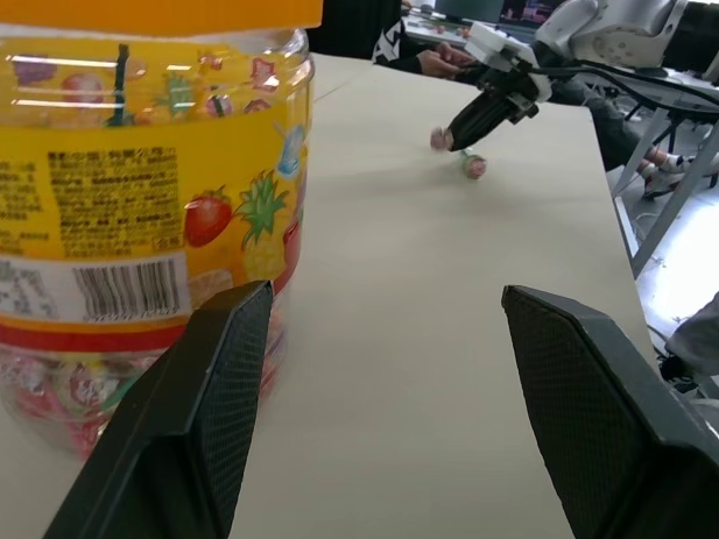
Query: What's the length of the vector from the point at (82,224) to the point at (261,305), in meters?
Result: Close to 0.050 metres.
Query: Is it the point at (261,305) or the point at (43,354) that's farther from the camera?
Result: the point at (43,354)
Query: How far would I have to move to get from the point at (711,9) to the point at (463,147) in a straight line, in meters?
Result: About 0.220 metres.
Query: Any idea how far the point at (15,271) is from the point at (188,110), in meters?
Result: Somewhere around 0.060 metres.
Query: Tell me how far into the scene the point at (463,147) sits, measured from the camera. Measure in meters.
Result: About 0.482 metres from the camera.
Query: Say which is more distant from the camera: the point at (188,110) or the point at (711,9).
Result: The point at (711,9), I'd say.
